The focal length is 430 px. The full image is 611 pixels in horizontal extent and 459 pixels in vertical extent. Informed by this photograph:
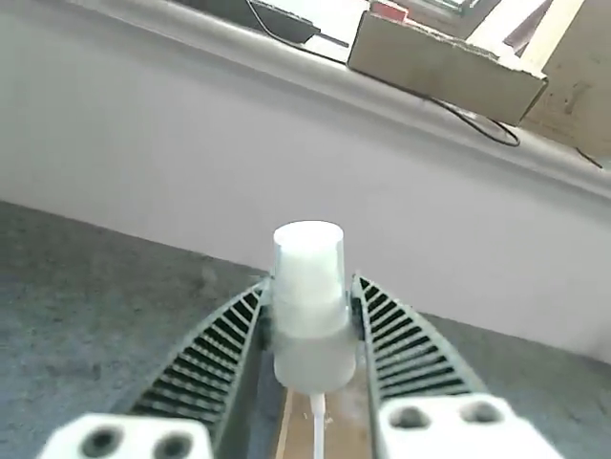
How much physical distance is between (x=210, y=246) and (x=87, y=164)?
165mm

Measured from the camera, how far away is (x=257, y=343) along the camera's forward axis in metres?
0.115

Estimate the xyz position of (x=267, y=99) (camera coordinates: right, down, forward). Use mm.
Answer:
(-38, -133, 444)

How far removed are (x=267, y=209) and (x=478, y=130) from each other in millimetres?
244

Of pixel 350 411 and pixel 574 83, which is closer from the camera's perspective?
pixel 350 411

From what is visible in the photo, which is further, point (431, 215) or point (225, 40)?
point (431, 215)

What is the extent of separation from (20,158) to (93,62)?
0.145 m

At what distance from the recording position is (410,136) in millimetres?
464

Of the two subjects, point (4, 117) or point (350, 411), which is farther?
point (4, 117)

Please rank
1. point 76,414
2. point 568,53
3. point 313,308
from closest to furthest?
point 313,308 → point 76,414 → point 568,53

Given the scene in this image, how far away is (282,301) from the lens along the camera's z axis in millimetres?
119

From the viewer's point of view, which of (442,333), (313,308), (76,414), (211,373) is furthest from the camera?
(442,333)

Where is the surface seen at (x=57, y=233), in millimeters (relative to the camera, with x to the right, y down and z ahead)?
(-277, 5, 485)

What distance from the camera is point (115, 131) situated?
1.520 feet

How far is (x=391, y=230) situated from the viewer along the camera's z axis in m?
0.531

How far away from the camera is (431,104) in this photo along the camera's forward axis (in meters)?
0.416

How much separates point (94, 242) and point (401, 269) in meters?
0.373

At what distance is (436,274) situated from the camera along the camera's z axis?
566mm

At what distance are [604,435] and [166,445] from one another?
609mm

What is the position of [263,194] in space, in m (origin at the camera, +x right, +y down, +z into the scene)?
(-0.049, -0.041, 0.503)

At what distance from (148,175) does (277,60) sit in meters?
0.200

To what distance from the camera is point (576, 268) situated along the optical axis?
0.560 m

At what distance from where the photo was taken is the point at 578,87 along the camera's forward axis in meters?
0.455
